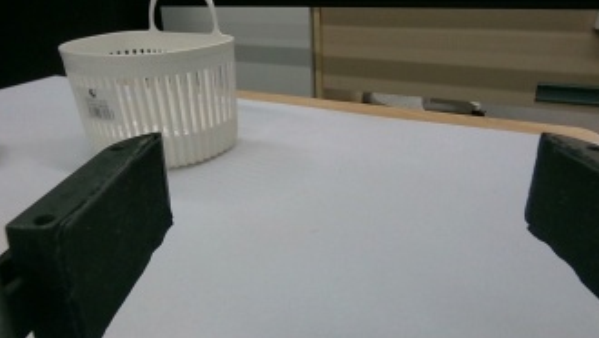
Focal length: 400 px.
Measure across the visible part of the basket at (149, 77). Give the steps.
Real size ≈ 14.6 cm
Edge pixels: (82, 120), (233, 45)
Size in pixels = √((233 − 82)² + (120 − 45)²) = 169 px
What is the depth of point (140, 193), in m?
0.082
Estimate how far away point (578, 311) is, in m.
0.187
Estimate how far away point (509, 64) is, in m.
1.319
